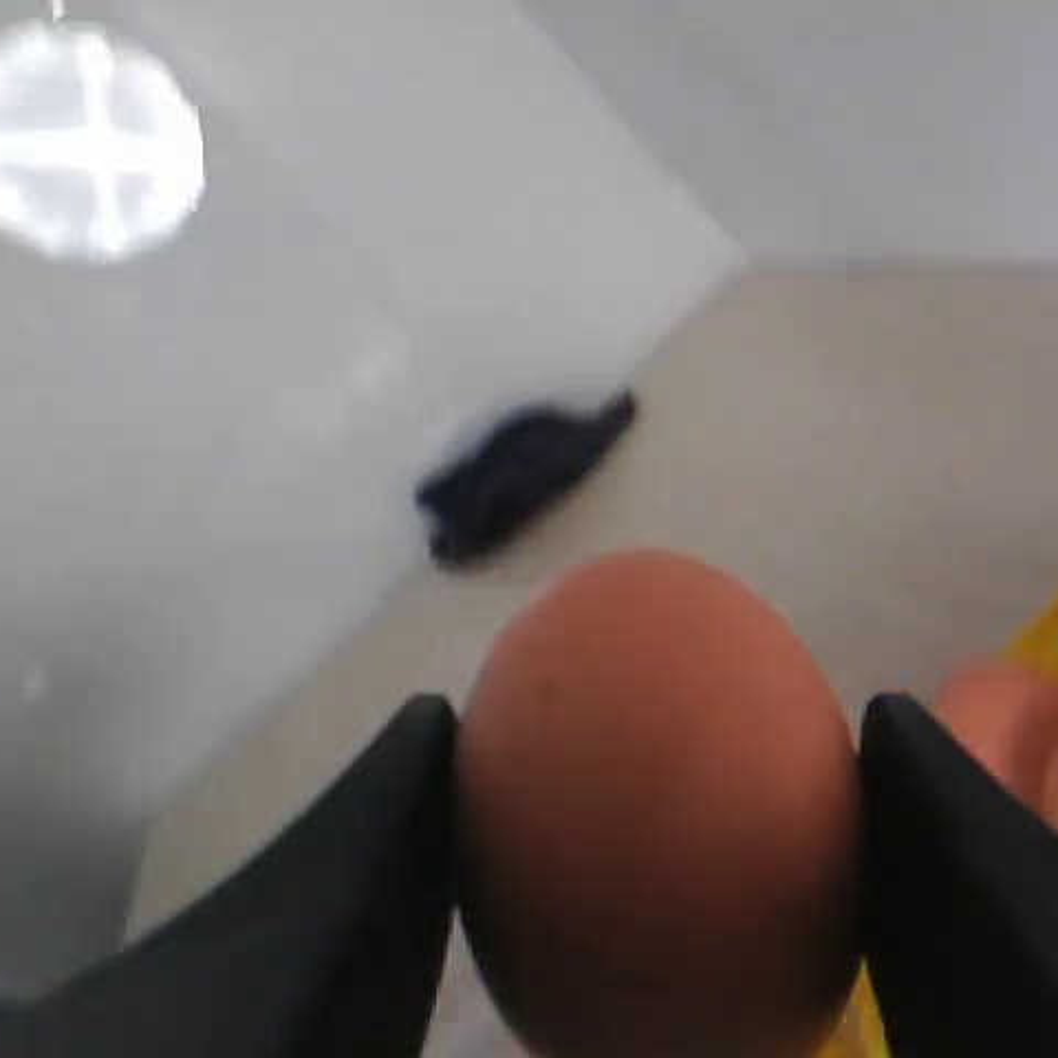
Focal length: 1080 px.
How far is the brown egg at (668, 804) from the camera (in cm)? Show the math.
Real size: about 3.8 cm
Endpoints: (457, 804), (858, 804)
Size in pixels = 858 - 457 = 401 px
Distance from the camera = focal length * real size / size in pixels = 1080 * 3.8 / 401 = 10.2 cm
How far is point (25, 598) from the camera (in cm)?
81.0
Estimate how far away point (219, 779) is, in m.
0.91
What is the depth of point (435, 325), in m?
0.88
